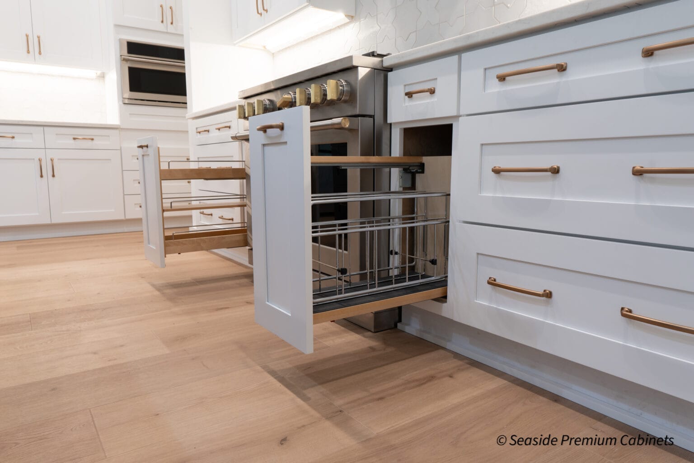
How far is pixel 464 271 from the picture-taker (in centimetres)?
136

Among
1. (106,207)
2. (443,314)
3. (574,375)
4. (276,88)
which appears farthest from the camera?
(106,207)

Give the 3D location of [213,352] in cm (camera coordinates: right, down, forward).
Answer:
(-42, 38, 151)

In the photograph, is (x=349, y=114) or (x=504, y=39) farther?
(x=349, y=114)

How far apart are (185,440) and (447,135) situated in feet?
4.38

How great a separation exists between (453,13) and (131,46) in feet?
10.2

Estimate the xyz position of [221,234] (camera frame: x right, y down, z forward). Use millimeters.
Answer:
(-648, 18, 2459)

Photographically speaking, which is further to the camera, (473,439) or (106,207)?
(106,207)

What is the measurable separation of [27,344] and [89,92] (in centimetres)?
351

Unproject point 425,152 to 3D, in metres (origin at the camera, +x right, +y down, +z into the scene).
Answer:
(0.28, -0.28, 1.69)

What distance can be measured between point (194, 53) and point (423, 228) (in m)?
2.19

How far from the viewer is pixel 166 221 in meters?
4.36

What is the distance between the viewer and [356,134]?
1.61 metres

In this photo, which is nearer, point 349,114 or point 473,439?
point 473,439

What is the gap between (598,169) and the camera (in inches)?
40.8

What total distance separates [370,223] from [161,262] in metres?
1.00

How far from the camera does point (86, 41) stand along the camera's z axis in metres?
4.04

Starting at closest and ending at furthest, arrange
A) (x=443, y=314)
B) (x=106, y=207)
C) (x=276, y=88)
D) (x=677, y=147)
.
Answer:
(x=677, y=147)
(x=443, y=314)
(x=276, y=88)
(x=106, y=207)

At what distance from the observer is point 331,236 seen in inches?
76.7

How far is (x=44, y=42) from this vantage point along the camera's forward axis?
3879mm

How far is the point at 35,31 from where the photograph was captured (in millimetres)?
3826

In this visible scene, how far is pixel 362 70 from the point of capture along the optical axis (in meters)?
1.56

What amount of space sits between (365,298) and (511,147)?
545mm
